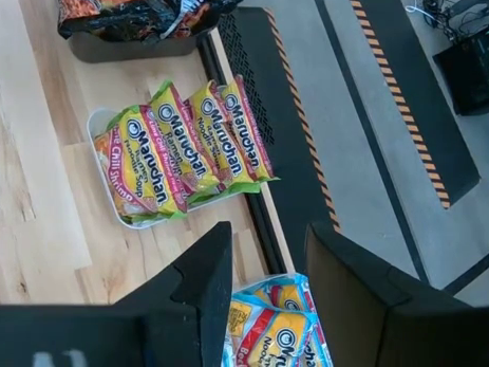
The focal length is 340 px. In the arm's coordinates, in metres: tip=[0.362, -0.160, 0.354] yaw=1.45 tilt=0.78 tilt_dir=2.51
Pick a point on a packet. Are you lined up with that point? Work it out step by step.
Packet: pixel (143, 183)
Spot straight below the gripper: (119, 272)
Offset right in the picture: about 0.003 m
Offset up in the picture: about 0.089 m
Picture right, in the arm's axes = (cos(yaw), sin(yaw)) = (cos(1.45), sin(1.45)) = (0.121, 0.993)
Picture up, in the arm's axes = (-sin(yaw), cos(yaw)) = (-0.993, 0.121)
Move = offset right * picture right + offset up * picture up = 0.003 * (0.121, 0.993) + 0.089 * (-0.993, 0.121) = (-0.088, 0.014) m
New position = tip + move = (0.362, -0.160) + (-0.088, 0.014) = (0.274, -0.146) m
Length of the move = sqrt((-0.088)^2 + 0.014^2) = 0.089 m
Lined up (within 0.02 m)? 0.089 >= 0.02, so no
